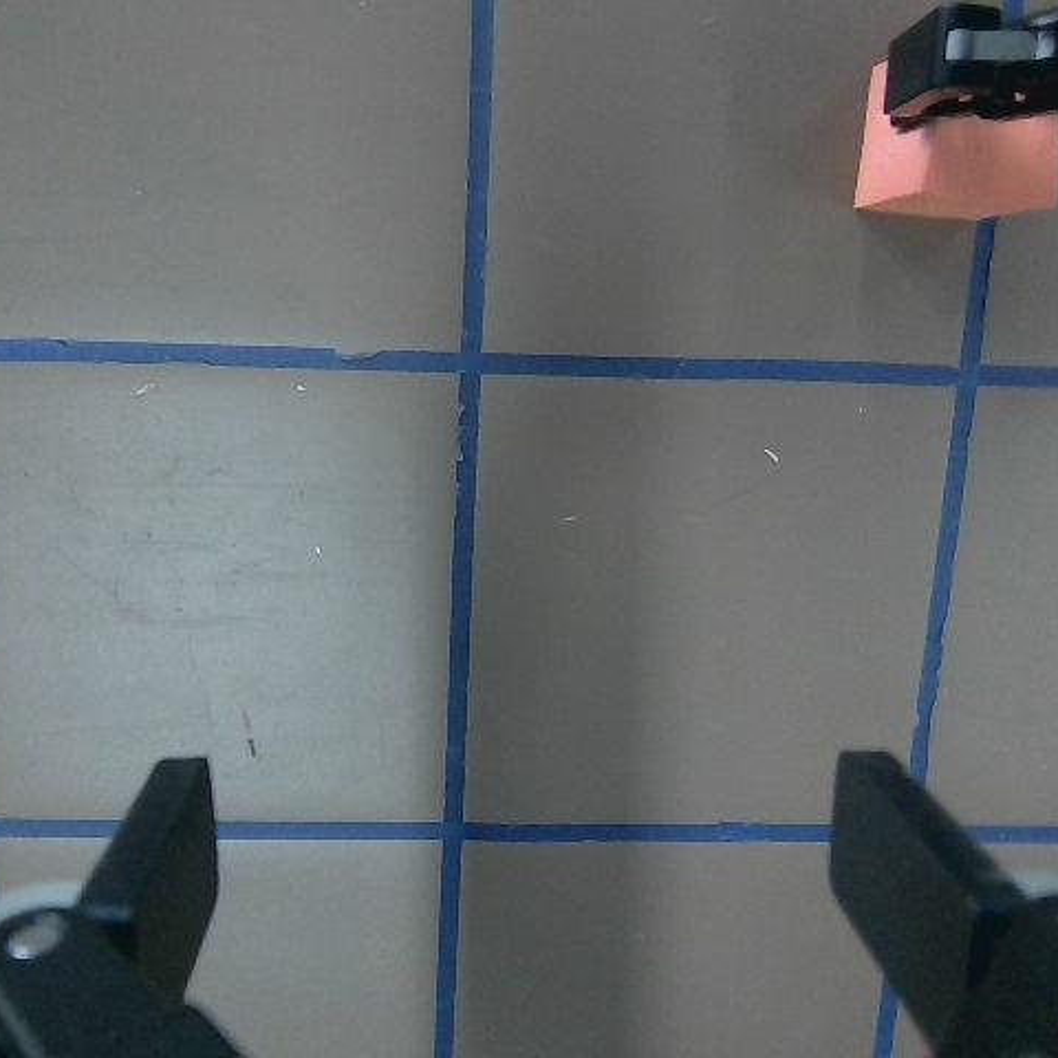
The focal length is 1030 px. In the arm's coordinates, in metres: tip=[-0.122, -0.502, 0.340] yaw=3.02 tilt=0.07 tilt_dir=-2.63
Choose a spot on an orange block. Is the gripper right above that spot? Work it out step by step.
Orange block: at (962, 173)
Going straight down, the gripper lands at: (446, 493)
Error right in the picture ~ 0.209 m
Error up in the picture ~ 0.135 m
Picture right, in the arm's axes = (cos(yaw), sin(yaw)) = (cos(3.02), sin(3.02)) = (-0.993, 0.121)
Picture up, in the arm's axes = (-sin(yaw), cos(yaw)) = (-0.121, -0.993)
Move = error right * picture right + error up * picture up = 0.209 * (-0.993, 0.121) + 0.135 * (-0.121, -0.993) = (-0.224, -0.109) m
Target = tip + move = (-0.122, -0.502) + (-0.224, -0.109) = (-0.346, -0.611) m
Distance to move = sqrt((-0.224)**2 + (-0.109)**2) = 0.249 m
Lined up (within 0.02 m)? 0.249 >= 0.02, so no
